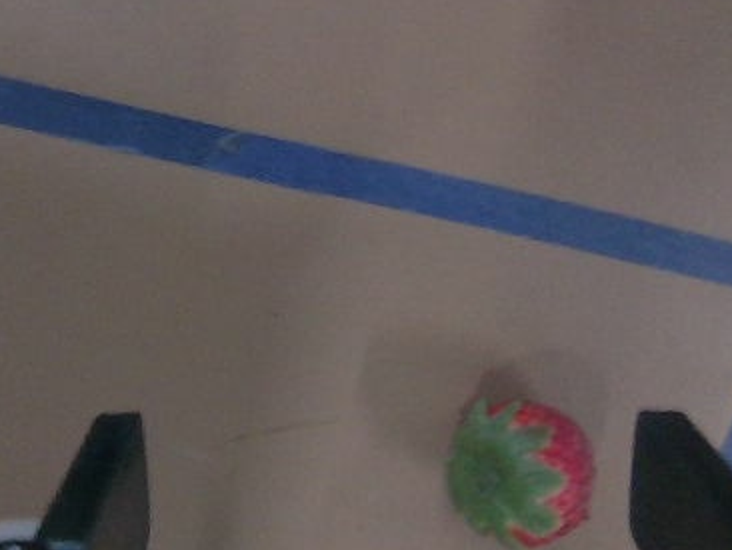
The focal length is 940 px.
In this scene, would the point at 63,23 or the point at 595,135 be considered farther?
the point at 595,135

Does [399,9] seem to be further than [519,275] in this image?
No

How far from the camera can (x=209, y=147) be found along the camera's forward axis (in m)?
0.192

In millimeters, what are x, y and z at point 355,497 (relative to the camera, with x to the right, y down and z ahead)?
(-3, 53, 225)

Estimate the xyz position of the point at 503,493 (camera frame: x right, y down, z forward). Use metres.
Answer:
(0.028, 0.045, 0.199)

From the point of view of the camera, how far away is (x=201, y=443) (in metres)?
0.215

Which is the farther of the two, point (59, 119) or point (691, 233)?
point (691, 233)

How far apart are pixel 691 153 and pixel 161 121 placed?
4.47 inches

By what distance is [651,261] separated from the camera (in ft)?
0.699

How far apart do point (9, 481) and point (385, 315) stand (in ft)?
0.309

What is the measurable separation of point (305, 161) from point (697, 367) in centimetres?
10.5

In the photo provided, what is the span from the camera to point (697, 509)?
5.03 inches

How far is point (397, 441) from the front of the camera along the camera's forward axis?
0.222m

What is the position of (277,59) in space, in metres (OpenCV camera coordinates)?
(-0.018, -0.044, 0.187)

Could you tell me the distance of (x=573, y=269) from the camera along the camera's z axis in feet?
0.694

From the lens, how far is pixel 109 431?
0.464ft

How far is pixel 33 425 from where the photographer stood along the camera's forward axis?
20.9 cm

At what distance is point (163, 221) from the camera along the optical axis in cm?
19.6

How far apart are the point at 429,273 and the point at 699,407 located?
7.5 cm
